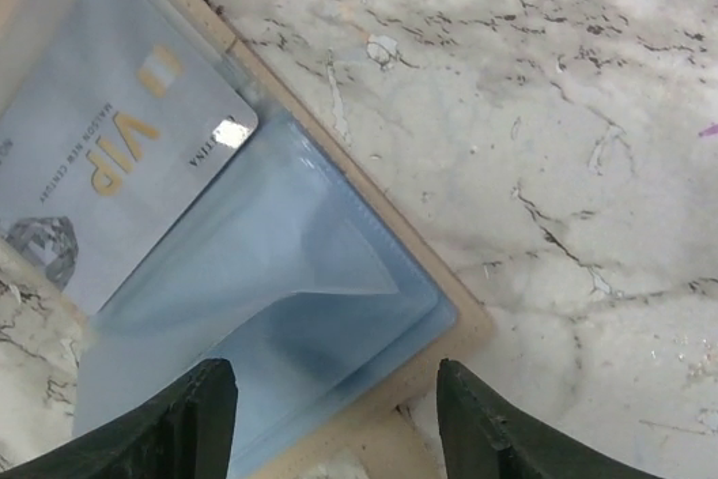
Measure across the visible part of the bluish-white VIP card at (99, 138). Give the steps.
Actual size ≈ 5.5 cm
Edge pixels: (27, 76), (182, 211)
Apparent size = √((182 − 27)² + (211 − 76)²) = 206 px
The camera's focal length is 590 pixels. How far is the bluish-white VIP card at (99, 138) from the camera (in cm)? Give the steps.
Distance = focal length × actual size / apparent size = 590 × 5.5 / 206 = 15.8 cm
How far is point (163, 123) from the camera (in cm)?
15.5
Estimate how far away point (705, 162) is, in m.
0.138
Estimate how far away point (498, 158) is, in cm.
14.8
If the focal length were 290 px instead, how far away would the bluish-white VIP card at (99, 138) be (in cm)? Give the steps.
Distance = focal length × actual size / apparent size = 290 × 5.5 / 206 = 7.7 cm
